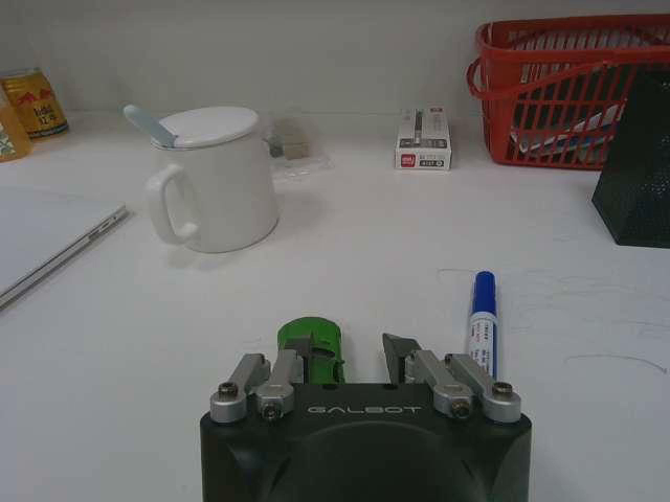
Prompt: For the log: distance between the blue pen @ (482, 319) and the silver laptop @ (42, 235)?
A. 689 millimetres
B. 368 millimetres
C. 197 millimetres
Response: B. 368 millimetres

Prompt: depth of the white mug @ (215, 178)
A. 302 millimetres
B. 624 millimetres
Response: A. 302 millimetres

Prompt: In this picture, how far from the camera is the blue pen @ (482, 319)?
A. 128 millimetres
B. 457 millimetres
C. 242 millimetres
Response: C. 242 millimetres

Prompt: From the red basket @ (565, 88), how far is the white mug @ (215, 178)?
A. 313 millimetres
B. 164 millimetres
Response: A. 313 millimetres

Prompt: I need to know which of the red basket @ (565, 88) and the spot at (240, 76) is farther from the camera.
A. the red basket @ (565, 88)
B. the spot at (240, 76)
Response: B. the spot at (240, 76)

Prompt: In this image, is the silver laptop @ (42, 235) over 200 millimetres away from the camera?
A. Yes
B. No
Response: A. Yes

